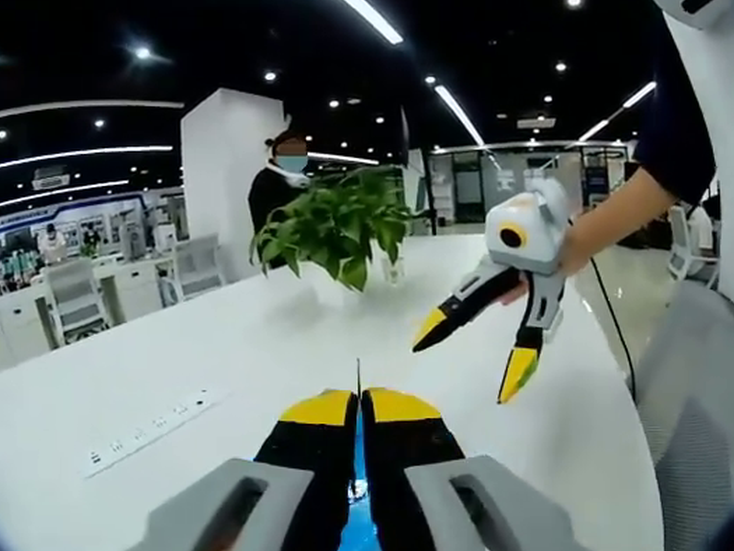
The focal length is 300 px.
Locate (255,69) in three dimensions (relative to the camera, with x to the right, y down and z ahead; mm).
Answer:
(-1319, -2431, 2689)

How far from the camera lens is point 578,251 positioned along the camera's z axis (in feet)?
0.833

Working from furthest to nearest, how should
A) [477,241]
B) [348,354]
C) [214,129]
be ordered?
[214,129] → [477,241] → [348,354]

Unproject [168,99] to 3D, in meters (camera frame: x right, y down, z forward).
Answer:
(-2.584, -2.248, 2.684)

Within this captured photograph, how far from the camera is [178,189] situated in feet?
16.216

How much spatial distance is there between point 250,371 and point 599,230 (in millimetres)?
546

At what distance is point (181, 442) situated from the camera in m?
0.277

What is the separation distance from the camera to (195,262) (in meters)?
2.384

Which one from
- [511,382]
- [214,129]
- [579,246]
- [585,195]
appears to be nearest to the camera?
[511,382]

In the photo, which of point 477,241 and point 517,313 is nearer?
point 517,313

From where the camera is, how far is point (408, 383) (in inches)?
15.95

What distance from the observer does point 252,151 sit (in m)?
3.077

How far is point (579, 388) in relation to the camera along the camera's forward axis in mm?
306

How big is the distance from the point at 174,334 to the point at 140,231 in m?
2.849

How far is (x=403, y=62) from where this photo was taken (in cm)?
307.0

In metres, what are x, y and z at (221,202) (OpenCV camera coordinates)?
(-1.594, -0.790, 2.887)

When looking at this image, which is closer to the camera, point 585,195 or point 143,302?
point 143,302

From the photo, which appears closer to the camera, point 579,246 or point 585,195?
point 579,246

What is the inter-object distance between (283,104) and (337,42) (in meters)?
1.326

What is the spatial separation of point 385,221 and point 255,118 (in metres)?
3.294

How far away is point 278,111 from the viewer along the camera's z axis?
132.51 inches

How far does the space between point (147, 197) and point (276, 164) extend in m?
4.939
